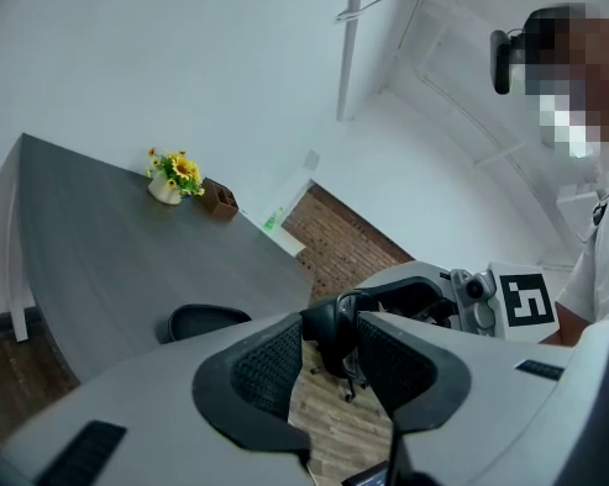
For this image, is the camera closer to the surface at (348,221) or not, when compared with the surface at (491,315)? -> Nope.
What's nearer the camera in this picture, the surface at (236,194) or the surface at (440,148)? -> The surface at (236,194).
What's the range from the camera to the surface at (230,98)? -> 0.63 meters.
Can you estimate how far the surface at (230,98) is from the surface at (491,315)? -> 0.98 meters.
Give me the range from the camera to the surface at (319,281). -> 2.22 meters.
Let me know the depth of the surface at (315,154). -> 1.77 meters.
